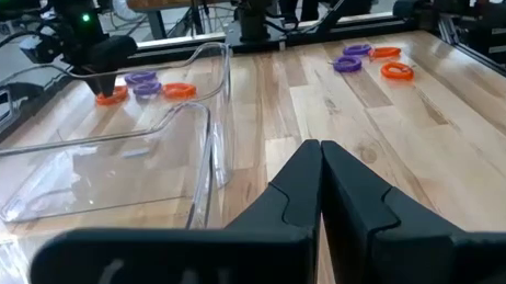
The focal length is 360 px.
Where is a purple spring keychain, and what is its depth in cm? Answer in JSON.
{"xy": [347, 65], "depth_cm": 60.6}
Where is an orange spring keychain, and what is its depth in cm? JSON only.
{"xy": [118, 98], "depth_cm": 59.4}
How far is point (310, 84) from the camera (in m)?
0.56
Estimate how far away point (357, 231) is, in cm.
6.9
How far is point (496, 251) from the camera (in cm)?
3.5
